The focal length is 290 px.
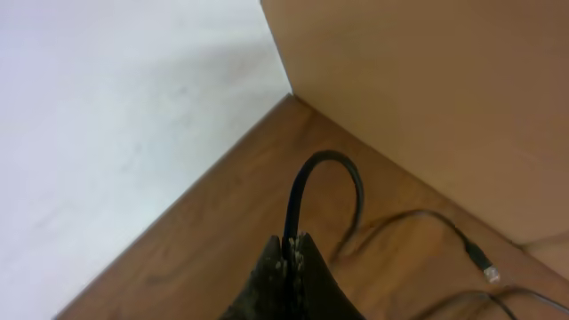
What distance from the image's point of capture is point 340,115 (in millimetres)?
457

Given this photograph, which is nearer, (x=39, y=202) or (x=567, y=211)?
(x=567, y=211)

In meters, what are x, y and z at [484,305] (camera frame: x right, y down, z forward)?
(0.239, 0.172, 0.336)

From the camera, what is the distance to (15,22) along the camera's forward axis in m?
0.238

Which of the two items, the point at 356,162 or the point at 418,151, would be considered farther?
the point at 356,162

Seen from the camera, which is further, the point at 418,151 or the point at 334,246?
the point at 334,246

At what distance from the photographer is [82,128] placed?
1.040 ft

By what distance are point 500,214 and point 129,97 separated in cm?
45.6

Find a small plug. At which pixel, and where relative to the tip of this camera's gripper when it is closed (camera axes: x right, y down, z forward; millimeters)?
[481,260], offset (249, 92, 262)

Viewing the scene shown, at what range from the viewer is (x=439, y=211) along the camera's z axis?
393mm

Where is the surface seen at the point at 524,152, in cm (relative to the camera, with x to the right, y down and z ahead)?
(21.1, -0.5, 24.8)

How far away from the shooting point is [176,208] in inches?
19.25

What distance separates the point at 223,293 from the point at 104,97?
0.981ft

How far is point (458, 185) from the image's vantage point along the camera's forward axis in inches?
14.04

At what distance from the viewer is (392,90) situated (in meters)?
0.322

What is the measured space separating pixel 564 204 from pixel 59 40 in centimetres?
48.3

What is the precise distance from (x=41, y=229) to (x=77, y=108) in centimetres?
16.6

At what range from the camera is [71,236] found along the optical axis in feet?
1.261

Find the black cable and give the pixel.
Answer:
[298, 181]
